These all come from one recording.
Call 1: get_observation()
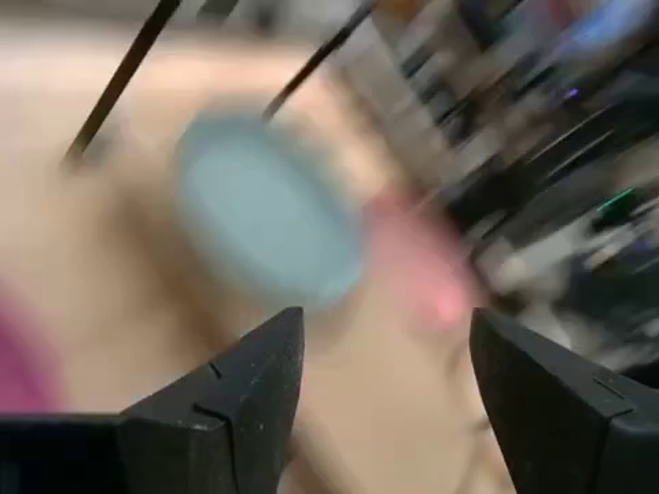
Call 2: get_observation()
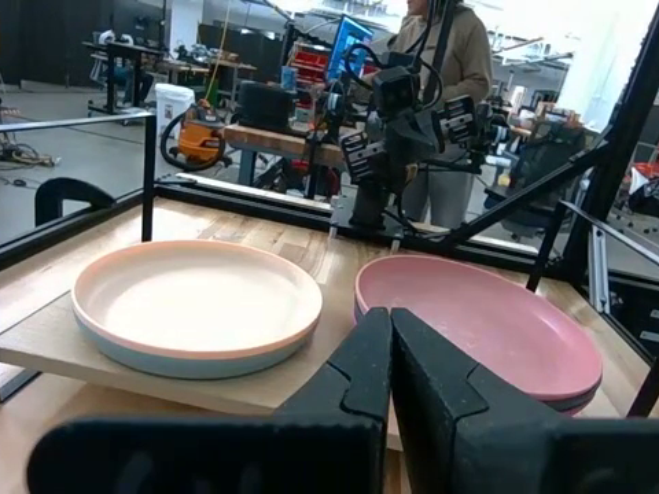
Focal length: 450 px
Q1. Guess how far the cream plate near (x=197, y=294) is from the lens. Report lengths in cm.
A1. 38.5cm, roughly.

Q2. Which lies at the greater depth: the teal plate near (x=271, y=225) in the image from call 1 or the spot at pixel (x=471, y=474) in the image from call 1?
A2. The spot at pixel (x=471, y=474) in the image from call 1 is the farther one.

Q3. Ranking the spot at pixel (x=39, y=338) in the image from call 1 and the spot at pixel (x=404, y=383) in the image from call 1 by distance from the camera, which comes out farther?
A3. The spot at pixel (x=404, y=383) in the image from call 1 lies farther out.

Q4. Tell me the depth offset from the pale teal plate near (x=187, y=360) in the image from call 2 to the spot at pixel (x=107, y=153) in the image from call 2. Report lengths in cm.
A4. 370.8cm behind.

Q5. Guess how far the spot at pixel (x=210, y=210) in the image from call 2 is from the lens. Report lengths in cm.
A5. It's 74.8cm away.

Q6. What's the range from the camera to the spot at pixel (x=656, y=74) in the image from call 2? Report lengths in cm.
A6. Close to 62.0cm.

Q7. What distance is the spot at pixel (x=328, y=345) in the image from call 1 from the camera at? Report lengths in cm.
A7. 39.4cm or so.

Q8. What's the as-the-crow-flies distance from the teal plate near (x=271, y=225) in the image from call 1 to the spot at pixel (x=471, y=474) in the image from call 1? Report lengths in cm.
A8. They're about 32.9cm apart.

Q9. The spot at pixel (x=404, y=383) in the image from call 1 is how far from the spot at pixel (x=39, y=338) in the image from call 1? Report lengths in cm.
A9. 31.4cm

